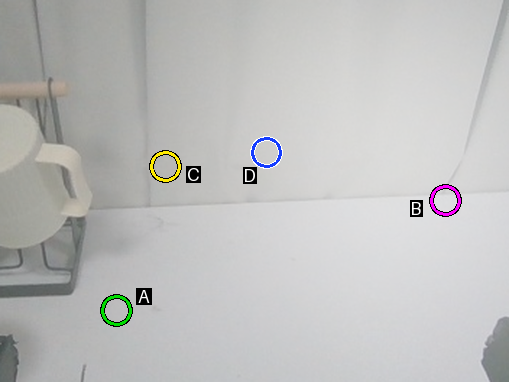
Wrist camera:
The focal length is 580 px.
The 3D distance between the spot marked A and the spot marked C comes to 182 mm.
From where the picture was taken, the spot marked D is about 624 mm away.
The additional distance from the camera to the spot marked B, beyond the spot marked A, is 200 mm.
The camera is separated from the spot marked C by 618 mm.
